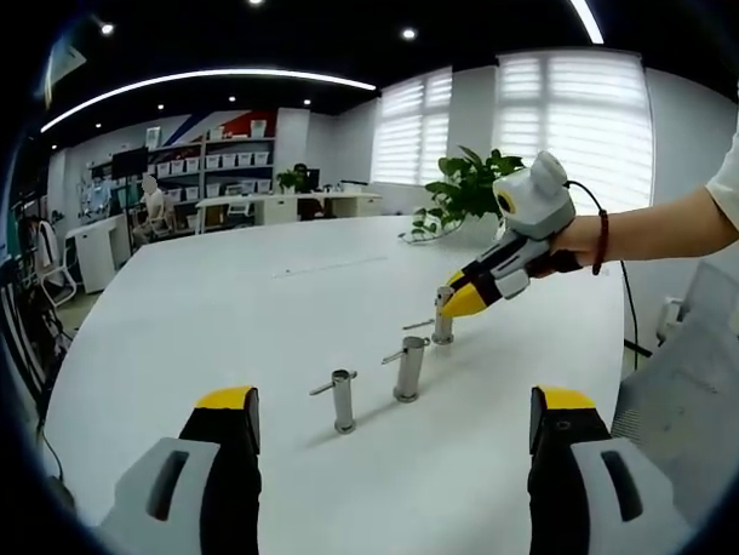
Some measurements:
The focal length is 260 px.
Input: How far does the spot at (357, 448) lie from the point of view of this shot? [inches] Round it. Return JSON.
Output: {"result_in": 7}
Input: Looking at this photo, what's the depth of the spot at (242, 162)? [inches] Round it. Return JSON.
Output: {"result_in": 169}
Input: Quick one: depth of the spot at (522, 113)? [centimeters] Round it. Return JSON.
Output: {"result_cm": 191}
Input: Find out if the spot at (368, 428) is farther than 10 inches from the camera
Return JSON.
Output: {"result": false}
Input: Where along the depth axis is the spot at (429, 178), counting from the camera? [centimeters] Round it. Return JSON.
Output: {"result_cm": 323}
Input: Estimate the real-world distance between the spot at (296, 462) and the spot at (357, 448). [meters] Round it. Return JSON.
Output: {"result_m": 0.05}
